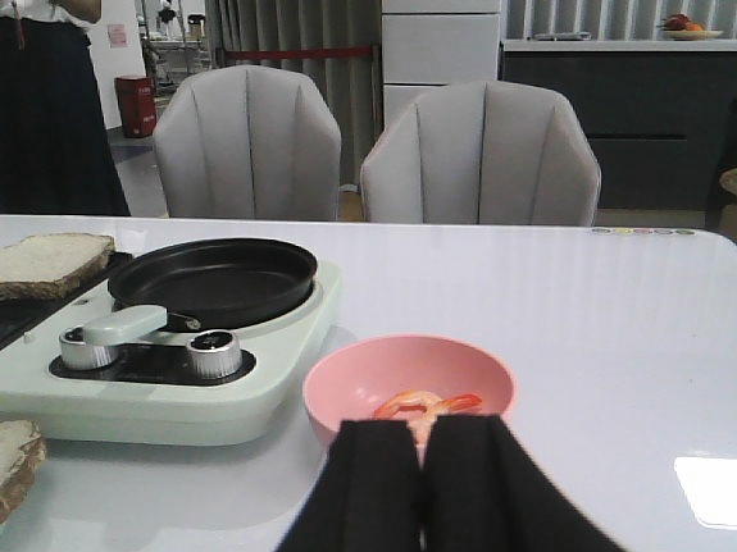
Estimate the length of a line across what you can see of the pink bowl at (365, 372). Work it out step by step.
Actual span ≈ 13.3 cm
Edge pixels: (304, 399), (502, 364)
Span in the image = √((502 - 304)² + (399 - 364)²) = 201 px
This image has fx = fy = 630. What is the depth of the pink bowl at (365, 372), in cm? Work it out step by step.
Depth = focal length · actual span / span in the image = 630 · 13.3 / 201 = 41.7 cm
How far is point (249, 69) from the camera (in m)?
1.780
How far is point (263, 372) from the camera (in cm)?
40.7
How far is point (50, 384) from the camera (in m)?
0.393
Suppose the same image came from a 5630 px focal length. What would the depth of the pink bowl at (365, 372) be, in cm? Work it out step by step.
Depth = focal length · actual span / span in the image = 5630 · 13.3 / 201 = 372.5 cm
